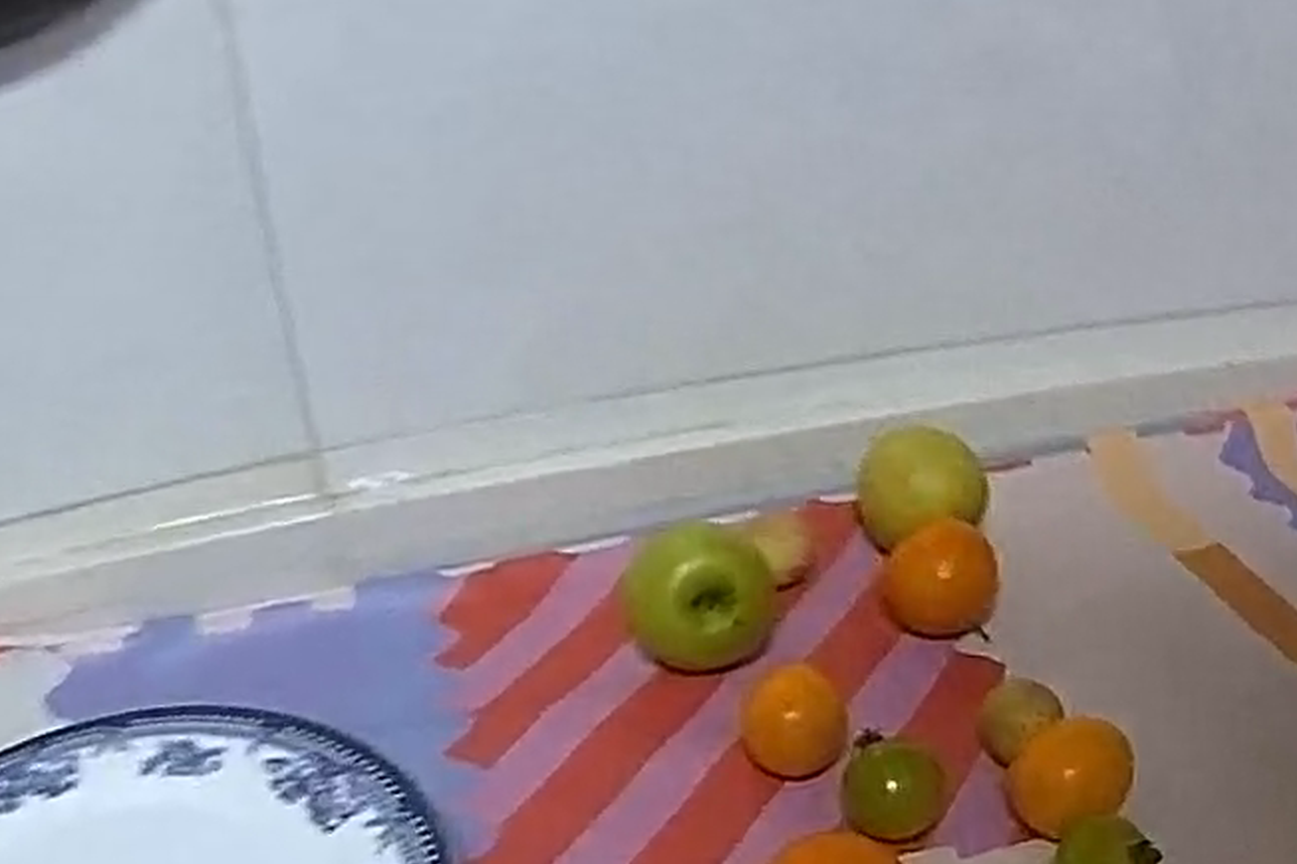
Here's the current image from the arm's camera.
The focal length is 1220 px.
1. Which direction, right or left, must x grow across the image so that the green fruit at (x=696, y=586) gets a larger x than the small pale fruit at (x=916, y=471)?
left
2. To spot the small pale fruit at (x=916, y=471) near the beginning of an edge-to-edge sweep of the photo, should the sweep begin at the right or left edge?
right
